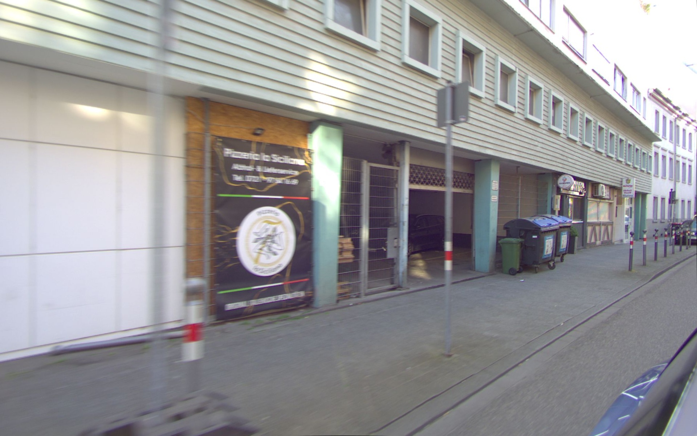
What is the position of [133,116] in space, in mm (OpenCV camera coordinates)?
(-2610, -1159, 4477)

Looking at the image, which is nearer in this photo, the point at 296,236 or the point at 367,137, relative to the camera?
the point at 296,236

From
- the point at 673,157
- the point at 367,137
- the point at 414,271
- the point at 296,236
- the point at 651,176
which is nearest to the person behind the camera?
the point at 296,236

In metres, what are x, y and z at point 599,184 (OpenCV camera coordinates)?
(11.68, -1.31, 16.43)

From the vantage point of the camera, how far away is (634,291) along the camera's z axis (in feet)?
24.4

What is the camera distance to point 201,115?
16.0ft

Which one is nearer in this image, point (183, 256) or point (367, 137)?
point (183, 256)

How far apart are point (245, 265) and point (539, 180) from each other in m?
12.1

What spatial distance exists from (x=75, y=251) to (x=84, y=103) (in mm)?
1631

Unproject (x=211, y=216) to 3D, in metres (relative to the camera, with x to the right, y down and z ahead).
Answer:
(-1.83, 0.04, 5.01)

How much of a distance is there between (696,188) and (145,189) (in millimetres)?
44156

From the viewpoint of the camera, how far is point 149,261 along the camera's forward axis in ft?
15.1

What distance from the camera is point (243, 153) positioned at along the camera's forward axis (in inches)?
200

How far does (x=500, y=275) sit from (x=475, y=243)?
1.26 metres

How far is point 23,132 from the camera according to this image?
12.4 ft

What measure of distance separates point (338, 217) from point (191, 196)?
269 cm

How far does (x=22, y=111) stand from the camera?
12.4 feet

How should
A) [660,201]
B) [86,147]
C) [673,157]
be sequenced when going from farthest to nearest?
[673,157] → [660,201] → [86,147]

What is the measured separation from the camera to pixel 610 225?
1828 centimetres

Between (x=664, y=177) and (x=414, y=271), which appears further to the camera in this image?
(x=664, y=177)

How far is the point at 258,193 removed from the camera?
522 cm

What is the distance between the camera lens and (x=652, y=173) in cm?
2327

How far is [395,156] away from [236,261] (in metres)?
4.26
